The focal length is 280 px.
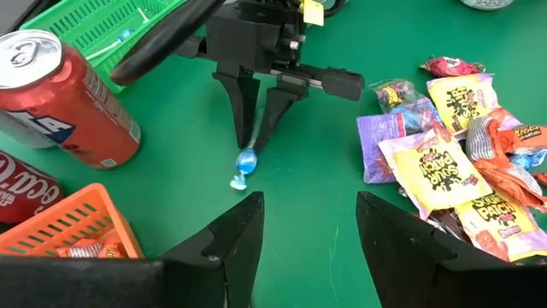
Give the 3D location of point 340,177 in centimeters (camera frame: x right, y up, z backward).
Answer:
(6.5, -2.1, -27.9)

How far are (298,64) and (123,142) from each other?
181 mm

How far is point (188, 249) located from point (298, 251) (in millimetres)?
201

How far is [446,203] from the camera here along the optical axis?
0.241 metres

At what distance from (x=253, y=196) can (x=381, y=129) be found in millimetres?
208

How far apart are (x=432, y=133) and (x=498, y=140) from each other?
0.060 metres

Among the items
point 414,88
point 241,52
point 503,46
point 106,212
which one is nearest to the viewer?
point 241,52

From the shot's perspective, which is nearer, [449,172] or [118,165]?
[449,172]

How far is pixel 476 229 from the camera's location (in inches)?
9.47

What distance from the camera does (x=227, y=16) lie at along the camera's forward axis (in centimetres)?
18.5

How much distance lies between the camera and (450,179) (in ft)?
0.816

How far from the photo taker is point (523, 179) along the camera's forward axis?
0.250m

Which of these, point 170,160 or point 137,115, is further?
point 137,115

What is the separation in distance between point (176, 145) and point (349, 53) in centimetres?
24.1

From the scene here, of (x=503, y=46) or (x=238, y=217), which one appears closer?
(x=238, y=217)

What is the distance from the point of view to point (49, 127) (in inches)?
8.08

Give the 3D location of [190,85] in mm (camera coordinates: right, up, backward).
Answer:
(-103, 86, -333)

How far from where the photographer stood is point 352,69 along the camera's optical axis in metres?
0.342

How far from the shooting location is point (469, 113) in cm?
30.1

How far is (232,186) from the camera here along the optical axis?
0.274 m

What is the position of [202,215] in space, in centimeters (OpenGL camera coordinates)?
(-7.0, -5.5, -26.2)

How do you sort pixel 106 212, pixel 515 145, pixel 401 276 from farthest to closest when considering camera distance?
pixel 515 145, pixel 106 212, pixel 401 276

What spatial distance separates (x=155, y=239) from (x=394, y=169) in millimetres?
229
